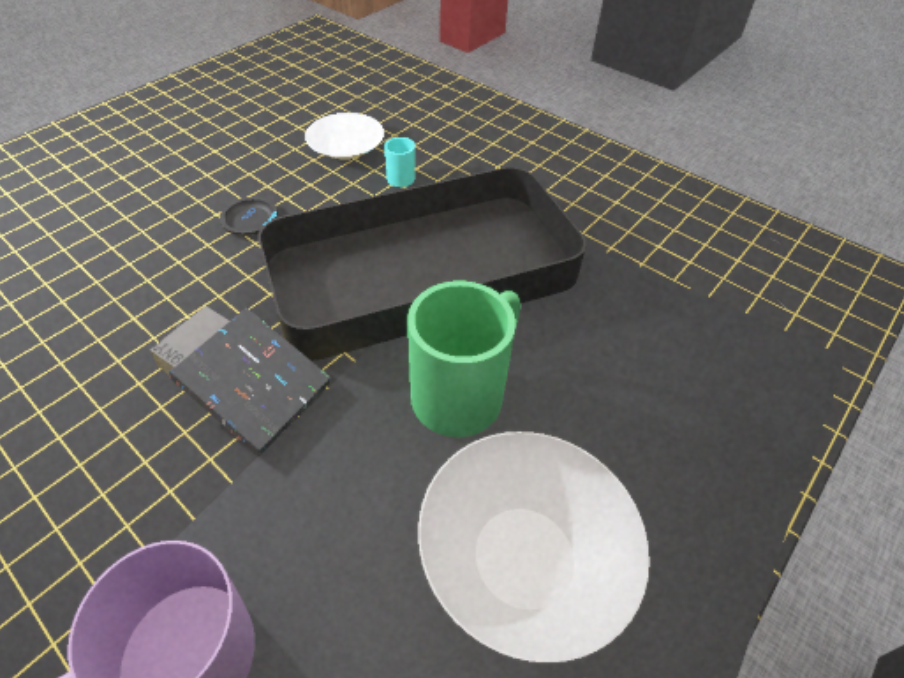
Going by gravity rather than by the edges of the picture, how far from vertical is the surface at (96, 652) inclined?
1 deg.

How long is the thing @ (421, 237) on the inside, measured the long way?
0.278m.

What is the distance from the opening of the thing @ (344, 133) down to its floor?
0.017m.

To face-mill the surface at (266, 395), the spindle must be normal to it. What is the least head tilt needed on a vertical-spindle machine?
18 deg.

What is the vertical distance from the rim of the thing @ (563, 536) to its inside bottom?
0.039m.

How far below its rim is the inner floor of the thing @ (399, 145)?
0.039m.

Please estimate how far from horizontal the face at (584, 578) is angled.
40 deg.

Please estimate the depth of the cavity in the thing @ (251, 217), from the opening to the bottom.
0.007m.

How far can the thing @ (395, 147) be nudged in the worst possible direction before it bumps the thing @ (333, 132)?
0.025m.

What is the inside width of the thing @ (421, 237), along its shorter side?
0.142m.

